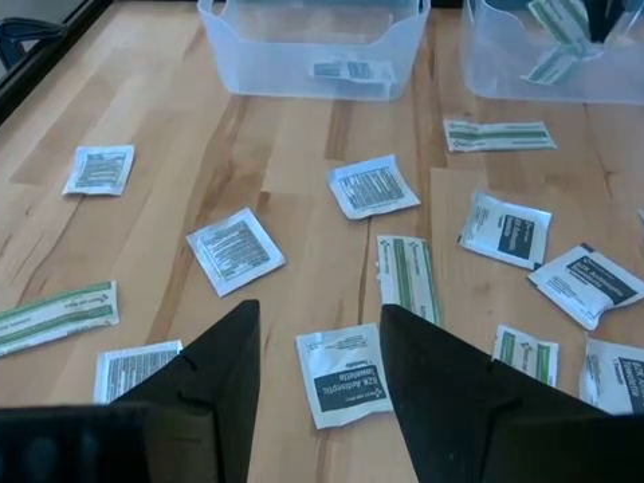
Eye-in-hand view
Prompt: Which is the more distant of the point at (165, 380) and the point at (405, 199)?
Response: the point at (405, 199)

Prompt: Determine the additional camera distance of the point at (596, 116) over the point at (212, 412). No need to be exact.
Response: 34 cm

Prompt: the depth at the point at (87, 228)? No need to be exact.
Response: 32 cm

